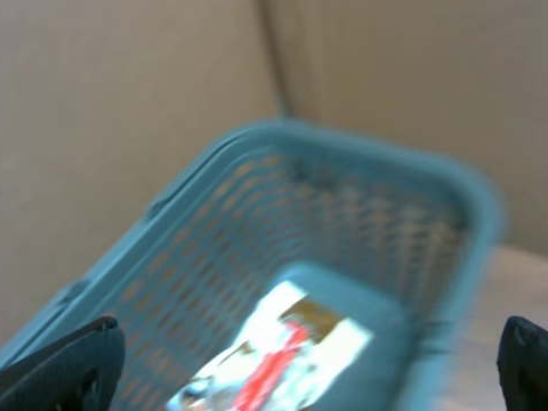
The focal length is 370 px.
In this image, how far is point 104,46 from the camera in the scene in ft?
1.408

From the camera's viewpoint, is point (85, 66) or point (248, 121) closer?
point (85, 66)

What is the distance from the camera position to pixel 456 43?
0.411 m

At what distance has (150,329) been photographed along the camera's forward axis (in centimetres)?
40.6

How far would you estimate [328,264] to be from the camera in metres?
0.550

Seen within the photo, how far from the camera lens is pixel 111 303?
0.356 metres

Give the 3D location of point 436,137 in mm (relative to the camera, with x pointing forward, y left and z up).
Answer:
(521, -237, 99)

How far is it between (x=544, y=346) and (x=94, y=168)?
1.587 ft

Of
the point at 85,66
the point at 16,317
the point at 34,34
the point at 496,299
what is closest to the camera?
the point at 34,34

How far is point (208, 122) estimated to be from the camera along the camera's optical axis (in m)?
0.579

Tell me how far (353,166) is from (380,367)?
263 millimetres

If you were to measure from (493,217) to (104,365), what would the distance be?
0.287 meters

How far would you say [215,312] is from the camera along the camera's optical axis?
48.8cm

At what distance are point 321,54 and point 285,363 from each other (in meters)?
0.439

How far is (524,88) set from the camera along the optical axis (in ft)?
1.300

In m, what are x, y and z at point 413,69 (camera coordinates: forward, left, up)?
(0.467, -0.182, 0.177)

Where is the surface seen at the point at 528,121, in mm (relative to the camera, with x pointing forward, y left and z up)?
(421, -307, 102)

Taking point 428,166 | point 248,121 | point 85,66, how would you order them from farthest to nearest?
point 248,121 > point 85,66 > point 428,166

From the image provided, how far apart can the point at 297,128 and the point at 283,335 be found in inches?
10.76

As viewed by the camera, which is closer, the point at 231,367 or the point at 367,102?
the point at 231,367

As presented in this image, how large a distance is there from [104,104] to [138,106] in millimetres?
44

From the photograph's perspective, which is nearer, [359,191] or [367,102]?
[359,191]

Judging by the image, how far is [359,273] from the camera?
1.693 ft
